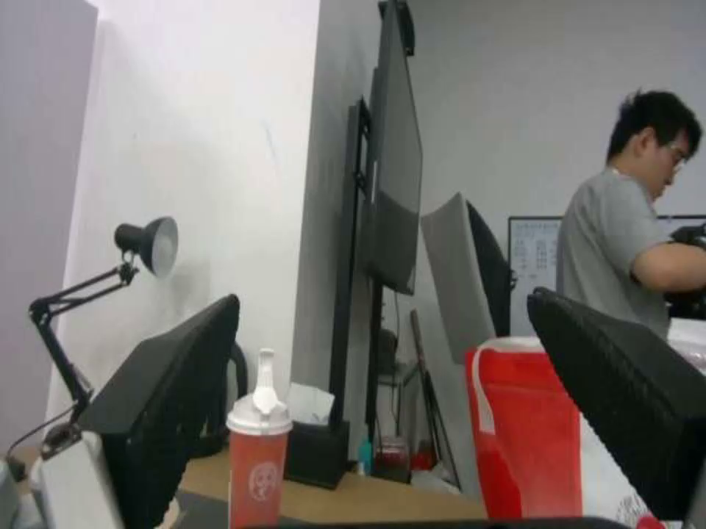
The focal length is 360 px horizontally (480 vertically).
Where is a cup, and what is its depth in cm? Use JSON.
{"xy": [257, 456], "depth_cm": 45.5}
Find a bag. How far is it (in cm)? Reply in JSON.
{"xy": [529, 433], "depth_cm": 32.6}
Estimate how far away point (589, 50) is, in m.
3.014
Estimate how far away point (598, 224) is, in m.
1.146
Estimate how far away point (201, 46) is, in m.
1.160
